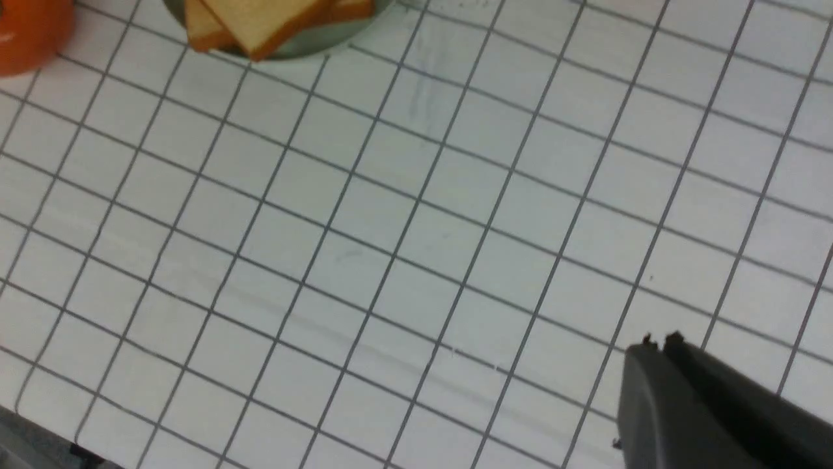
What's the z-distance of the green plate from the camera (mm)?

392 millimetres

